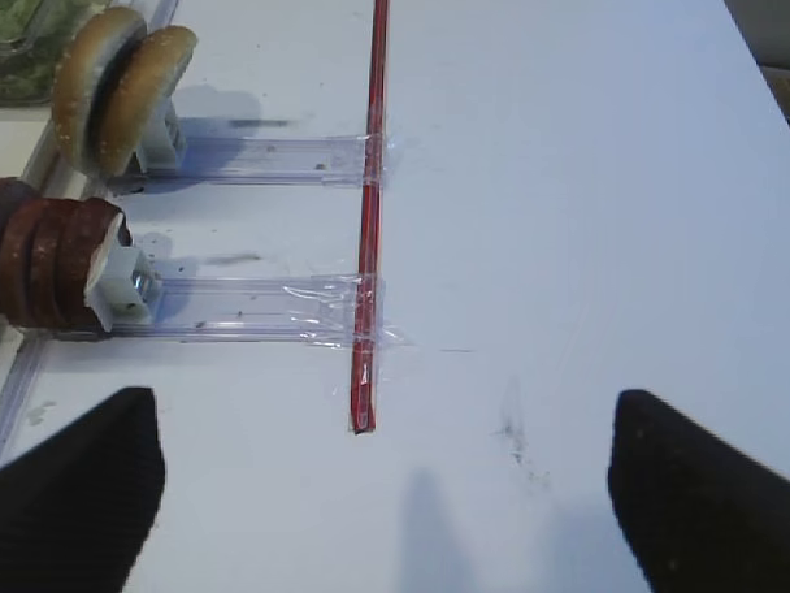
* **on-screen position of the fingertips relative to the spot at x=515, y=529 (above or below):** above
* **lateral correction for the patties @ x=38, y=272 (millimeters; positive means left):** +153
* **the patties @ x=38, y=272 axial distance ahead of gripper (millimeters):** 164
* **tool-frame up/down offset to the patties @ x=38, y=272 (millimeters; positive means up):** -35
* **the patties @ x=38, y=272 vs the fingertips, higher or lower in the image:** higher
